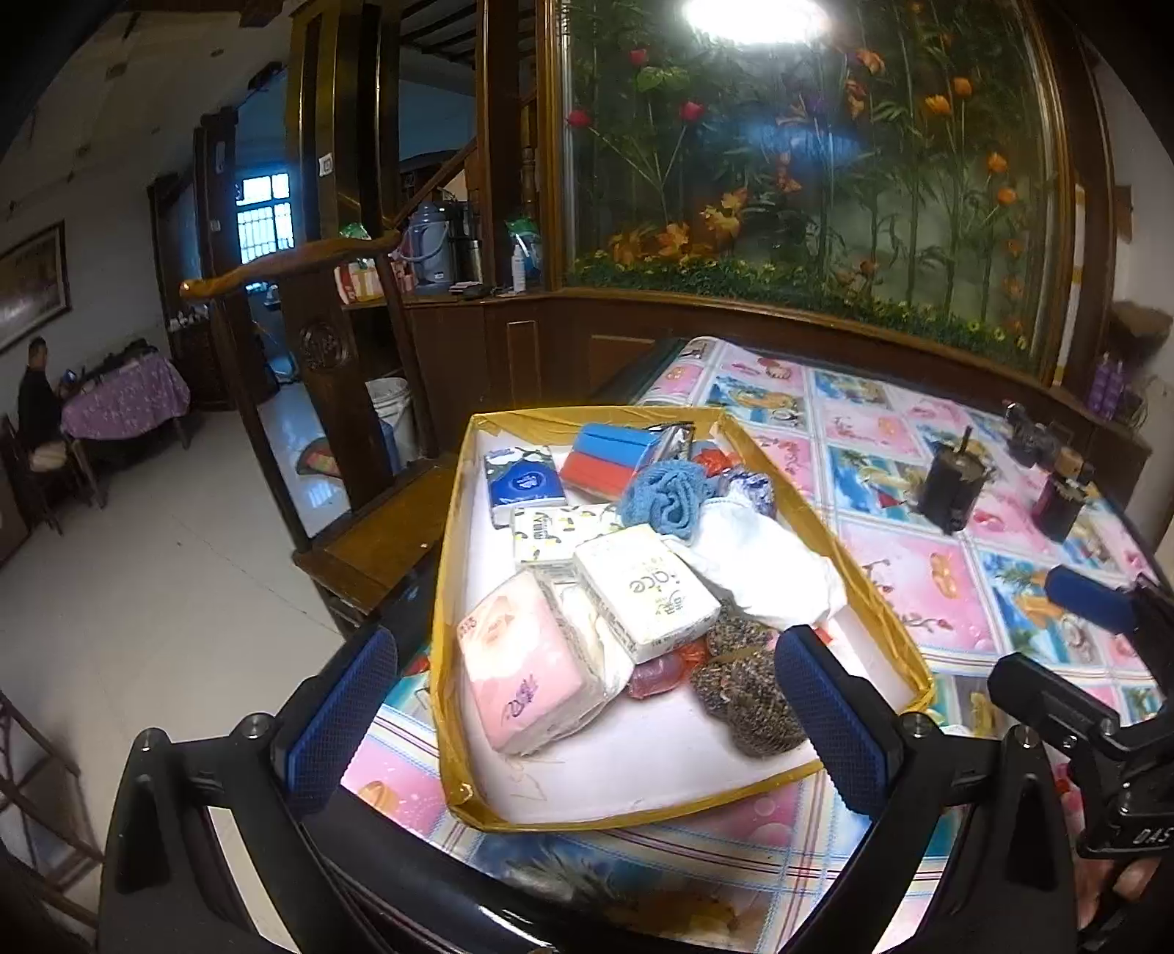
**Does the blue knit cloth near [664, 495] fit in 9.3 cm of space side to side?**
yep

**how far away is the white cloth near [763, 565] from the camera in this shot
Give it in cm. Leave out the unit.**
22.4

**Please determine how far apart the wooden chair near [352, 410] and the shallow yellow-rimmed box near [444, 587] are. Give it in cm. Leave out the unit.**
66.5

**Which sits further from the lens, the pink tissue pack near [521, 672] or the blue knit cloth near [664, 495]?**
blue knit cloth

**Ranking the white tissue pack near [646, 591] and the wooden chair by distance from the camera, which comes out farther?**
wooden chair

